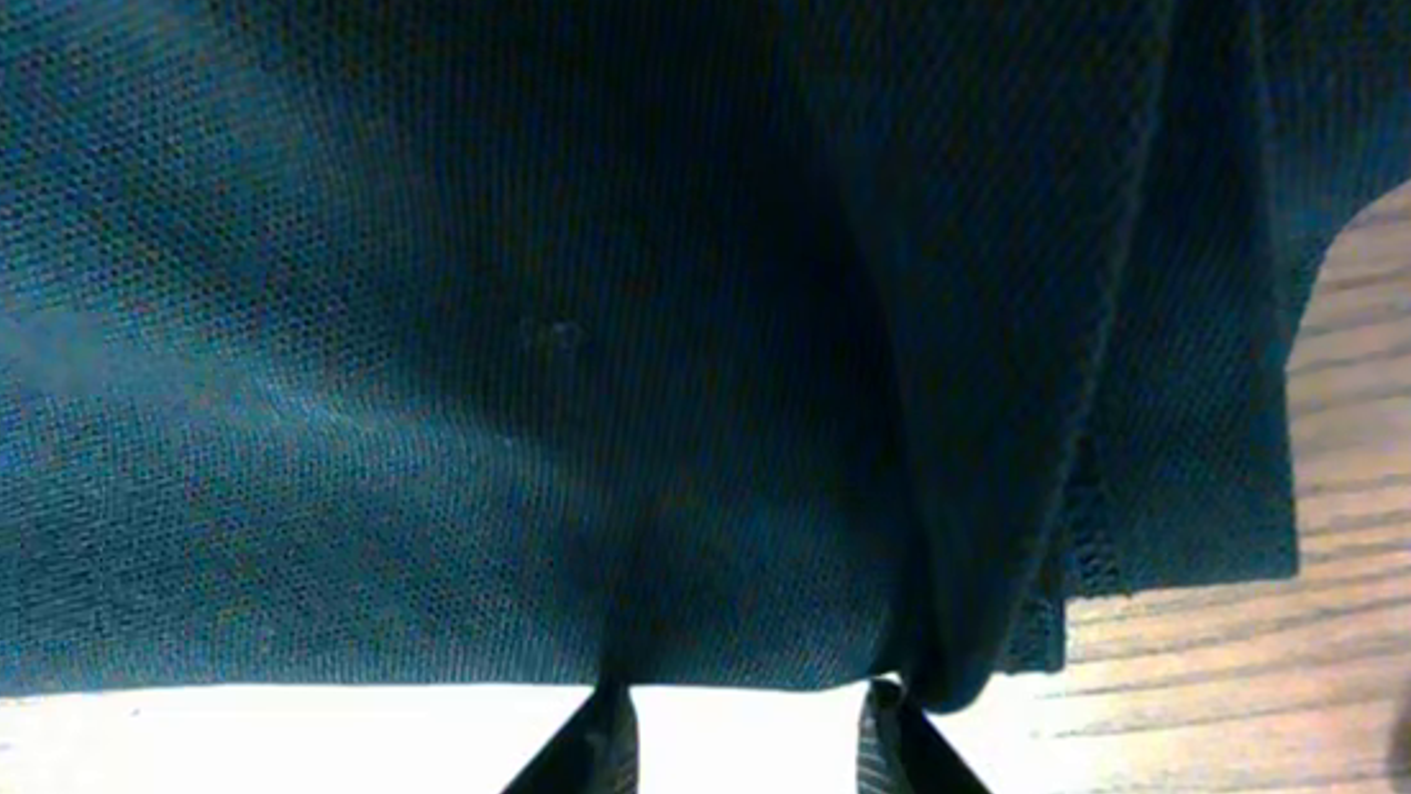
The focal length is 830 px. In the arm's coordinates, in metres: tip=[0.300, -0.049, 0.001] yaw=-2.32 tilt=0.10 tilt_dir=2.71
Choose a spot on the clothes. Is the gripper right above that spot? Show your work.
Clothes: pixel (451, 318)
Spot straight below the gripper: (746, 675)
Offset right in the image: about -0.029 m
Offset up in the image: about 0.047 m
Image right, in the arm's axes = (cos(yaw), sin(yaw)) = (cos(-2.32), sin(-2.32)) = (-0.681, -0.732)
Image up, in the arm's axes = (-sin(yaw), cos(yaw)) = (0.732, -0.681)
Move = offset right * image right + offset up * image up = -0.029 * (-0.681, -0.732) + 0.047 * (0.732, -0.681) = (0.054, -0.011) m
Goal = tip + move = (0.300, -0.049) + (0.054, -0.011) = (0.354, -0.060) m
Distance to move = sqrt(0.054^2 + (-0.011)^2) = 0.055 m
Lined up (within 0.02 m)? 0.055 >= 0.02, so no
